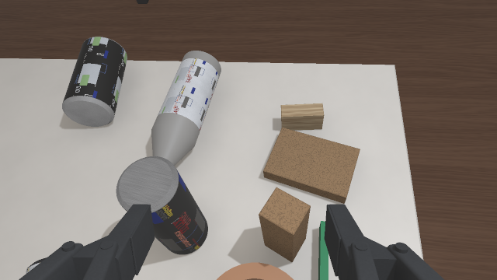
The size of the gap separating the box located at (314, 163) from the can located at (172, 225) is 0.09 meters.
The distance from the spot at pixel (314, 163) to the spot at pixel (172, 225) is 0.18 meters.
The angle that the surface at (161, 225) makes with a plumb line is 0 degrees.
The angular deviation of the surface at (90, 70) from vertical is 76 degrees.
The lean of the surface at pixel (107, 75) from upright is 36 degrees.
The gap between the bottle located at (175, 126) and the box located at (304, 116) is 0.10 meters.
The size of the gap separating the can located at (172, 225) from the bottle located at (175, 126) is 0.03 meters.
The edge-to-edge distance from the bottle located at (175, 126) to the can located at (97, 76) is 0.07 meters.
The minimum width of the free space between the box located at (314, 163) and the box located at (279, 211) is 0.05 meters.
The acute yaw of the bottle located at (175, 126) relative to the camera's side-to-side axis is 77 degrees.
